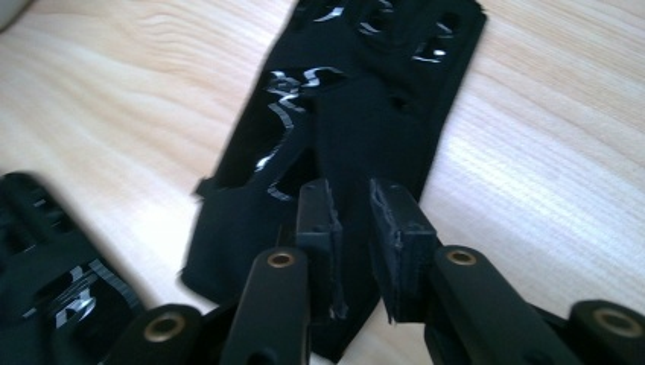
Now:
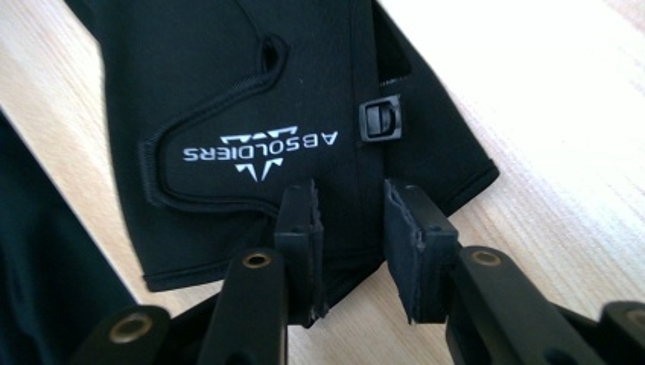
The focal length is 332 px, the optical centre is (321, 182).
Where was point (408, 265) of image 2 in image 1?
on the gripper
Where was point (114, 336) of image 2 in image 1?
on the gripper
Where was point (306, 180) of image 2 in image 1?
on the gripper
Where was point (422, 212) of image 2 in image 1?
on the gripper
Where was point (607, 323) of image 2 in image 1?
on the gripper
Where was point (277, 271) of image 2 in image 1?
on the gripper
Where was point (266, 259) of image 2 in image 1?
on the gripper
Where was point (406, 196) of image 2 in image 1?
on the gripper
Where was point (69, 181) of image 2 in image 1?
out of view
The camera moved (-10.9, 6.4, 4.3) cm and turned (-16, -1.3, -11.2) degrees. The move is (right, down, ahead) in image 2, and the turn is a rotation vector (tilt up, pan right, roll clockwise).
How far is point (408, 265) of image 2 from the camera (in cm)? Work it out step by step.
Match in image 1: it moves with the camera, so can't triangulate
Depth by eye ≈ 7.7 cm
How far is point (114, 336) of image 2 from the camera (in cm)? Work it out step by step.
Match in image 1: it moves with the camera, so can't triangulate
Depth by eye ≈ 5.4 cm
